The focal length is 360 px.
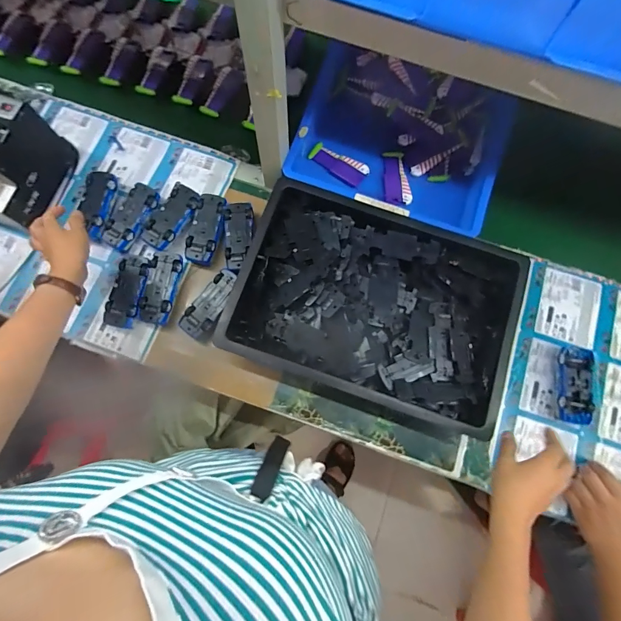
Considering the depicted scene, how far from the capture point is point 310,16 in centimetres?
43.1

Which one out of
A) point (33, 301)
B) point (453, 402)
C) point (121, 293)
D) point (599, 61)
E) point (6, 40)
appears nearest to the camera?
point (599, 61)

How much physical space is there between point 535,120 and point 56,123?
0.95 m

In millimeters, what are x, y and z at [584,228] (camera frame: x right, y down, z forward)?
(579, -174, 766)

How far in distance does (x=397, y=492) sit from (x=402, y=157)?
43.71 inches

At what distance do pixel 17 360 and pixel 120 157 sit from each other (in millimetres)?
485

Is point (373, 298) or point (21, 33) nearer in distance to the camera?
point (373, 298)

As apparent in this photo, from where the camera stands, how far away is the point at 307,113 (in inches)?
26.73

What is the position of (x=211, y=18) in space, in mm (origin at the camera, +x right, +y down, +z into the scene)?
(-211, -623, 775)

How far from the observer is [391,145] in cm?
75.0

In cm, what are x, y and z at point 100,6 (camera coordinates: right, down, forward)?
(-45.6, -66.1, 78.9)

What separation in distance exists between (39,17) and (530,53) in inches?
38.48

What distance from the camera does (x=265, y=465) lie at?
41.9 centimetres

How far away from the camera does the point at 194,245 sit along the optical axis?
651 millimetres

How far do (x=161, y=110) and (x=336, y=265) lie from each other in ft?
1.68

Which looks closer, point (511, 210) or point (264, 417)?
point (511, 210)

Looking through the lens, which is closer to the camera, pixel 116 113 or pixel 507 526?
pixel 507 526

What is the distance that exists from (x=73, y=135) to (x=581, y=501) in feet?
3.76

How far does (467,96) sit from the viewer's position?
0.73 meters

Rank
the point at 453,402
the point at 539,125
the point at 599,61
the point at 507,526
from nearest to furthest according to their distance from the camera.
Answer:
the point at 599,61, the point at 507,526, the point at 453,402, the point at 539,125

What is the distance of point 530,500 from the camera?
1.389ft

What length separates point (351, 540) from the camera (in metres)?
0.41

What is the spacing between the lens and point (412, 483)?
1.30 meters
